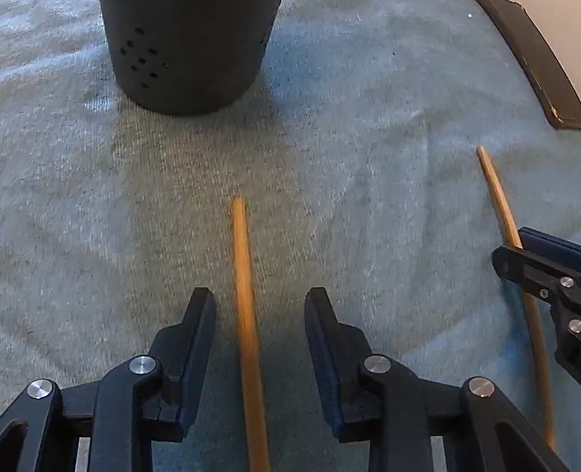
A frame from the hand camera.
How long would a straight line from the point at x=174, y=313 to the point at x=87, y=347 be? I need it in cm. About 3.8 cm apart.
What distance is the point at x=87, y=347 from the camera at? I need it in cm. The depth is 11.2 cm.
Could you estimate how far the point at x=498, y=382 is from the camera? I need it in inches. Approximately 5.9 in.
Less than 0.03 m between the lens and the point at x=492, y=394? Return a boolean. False
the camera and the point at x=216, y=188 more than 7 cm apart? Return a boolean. True
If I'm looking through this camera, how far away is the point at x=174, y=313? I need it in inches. Depth: 4.9 in.
